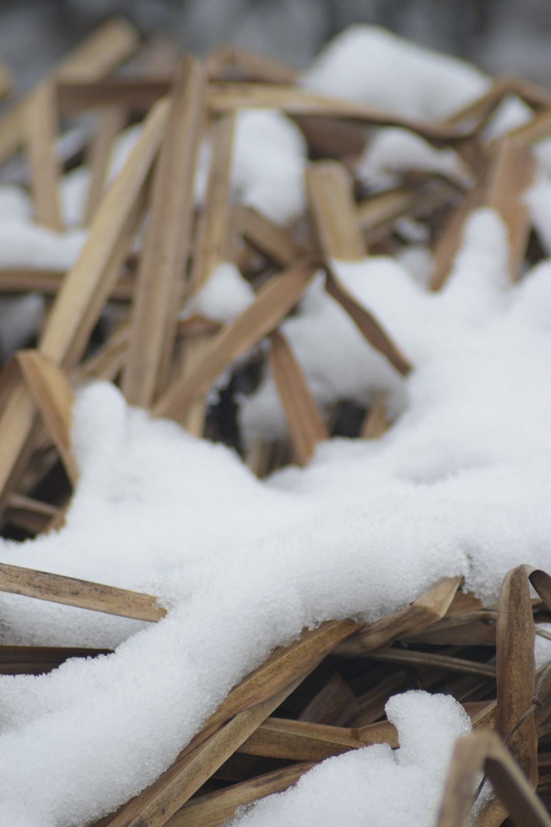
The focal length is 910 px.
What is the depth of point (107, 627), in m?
0.339
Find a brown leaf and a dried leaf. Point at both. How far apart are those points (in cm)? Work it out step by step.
Brown leaf: pixel (166, 238), depth ≈ 44.0 cm
Dried leaf: pixel (239, 337), depth ≈ 42.9 cm
Gap in the image plane ≈ 6.0 cm
Depth gap = 44.0 − 42.9 = 1.1 cm
Total distance = √(gap in the image plane² + depth gap²) = √(6.0² + 1.1²) = 6.1 cm
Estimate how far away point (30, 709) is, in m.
0.319
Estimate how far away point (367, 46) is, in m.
0.658
